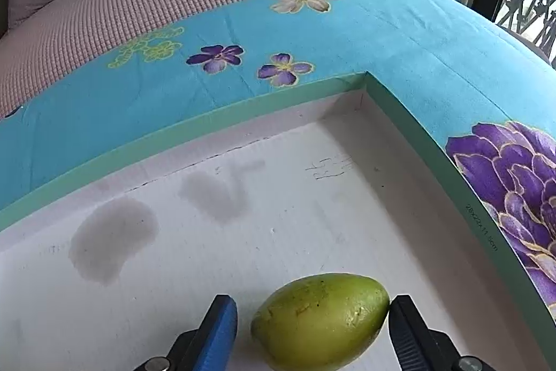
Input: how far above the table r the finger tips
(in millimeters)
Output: 17
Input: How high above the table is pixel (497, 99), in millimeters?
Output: 0
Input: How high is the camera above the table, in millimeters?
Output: 148
